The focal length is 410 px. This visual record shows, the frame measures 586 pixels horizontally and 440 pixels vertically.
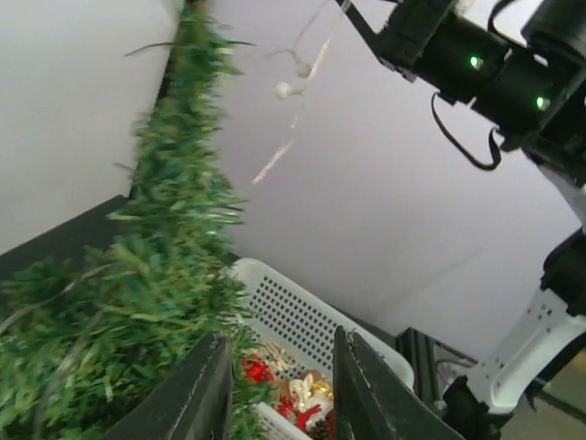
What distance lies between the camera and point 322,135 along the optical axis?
0.86 m

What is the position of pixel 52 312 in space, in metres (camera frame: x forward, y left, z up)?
(0.212, 0.128, -0.049)

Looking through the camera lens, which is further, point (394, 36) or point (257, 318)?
point (257, 318)

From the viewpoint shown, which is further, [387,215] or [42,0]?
[387,215]

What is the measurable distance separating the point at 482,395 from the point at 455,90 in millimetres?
474

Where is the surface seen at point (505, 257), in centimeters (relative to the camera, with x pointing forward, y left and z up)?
(87.6, -45.3, -8.1)

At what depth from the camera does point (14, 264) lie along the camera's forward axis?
2.078 ft

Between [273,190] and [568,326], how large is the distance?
602 mm

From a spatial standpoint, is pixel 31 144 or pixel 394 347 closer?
pixel 31 144

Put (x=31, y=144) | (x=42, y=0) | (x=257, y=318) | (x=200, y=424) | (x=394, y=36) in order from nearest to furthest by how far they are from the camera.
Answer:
1. (x=200, y=424)
2. (x=394, y=36)
3. (x=42, y=0)
4. (x=31, y=144)
5. (x=257, y=318)

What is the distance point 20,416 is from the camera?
0.19 meters

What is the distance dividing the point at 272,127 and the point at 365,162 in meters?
0.21

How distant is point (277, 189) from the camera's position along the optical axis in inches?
36.44

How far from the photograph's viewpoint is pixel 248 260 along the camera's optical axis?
73.8cm

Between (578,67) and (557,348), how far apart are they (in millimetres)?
391

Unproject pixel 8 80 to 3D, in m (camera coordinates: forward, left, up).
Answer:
(0.497, 0.359, 0.176)

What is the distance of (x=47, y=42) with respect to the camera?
523 millimetres

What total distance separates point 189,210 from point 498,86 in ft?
0.88

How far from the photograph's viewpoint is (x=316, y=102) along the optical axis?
839 millimetres

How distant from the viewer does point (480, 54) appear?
0.32 metres

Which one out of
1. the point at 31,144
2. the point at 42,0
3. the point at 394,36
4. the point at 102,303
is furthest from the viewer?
the point at 31,144

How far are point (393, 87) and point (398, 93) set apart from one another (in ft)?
0.05

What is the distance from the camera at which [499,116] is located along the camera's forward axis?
0.33 m
